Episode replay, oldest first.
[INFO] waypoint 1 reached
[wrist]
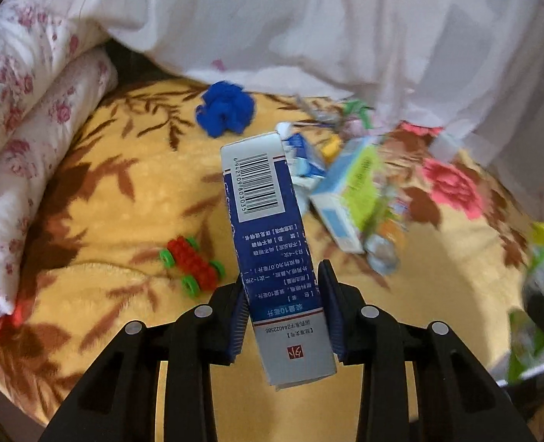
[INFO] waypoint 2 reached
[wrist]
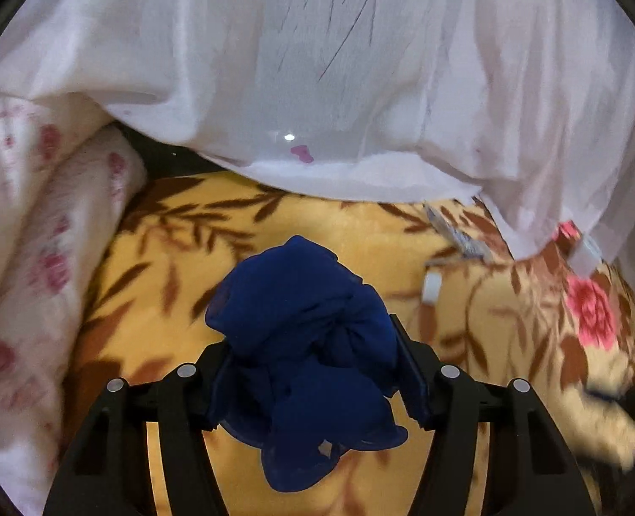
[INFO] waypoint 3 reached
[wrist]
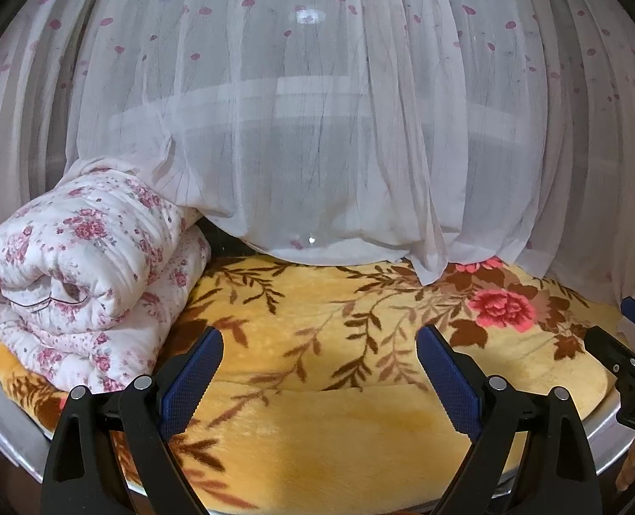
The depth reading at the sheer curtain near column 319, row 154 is 24.1 inches.
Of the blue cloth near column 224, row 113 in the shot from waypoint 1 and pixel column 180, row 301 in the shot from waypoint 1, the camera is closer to pixel column 180, row 301 in the shot from waypoint 1.
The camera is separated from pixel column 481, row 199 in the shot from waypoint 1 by 15.7 inches.
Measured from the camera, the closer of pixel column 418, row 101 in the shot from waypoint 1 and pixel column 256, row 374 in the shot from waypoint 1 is pixel column 256, row 374 in the shot from waypoint 1.
